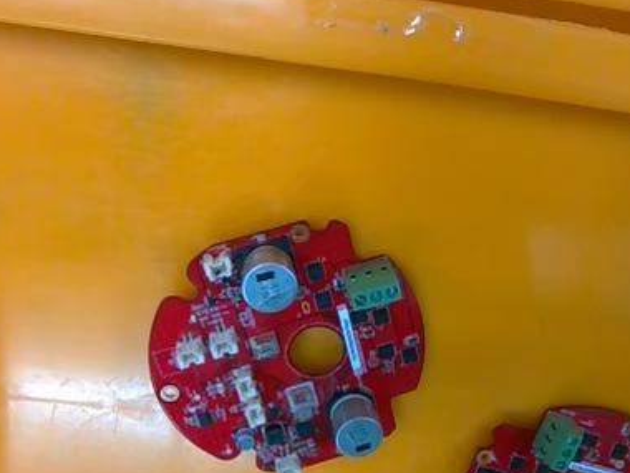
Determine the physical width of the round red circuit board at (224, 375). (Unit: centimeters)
Maybe 9.0 cm.
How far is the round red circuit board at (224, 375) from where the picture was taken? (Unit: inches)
I'd say 8.5 in.
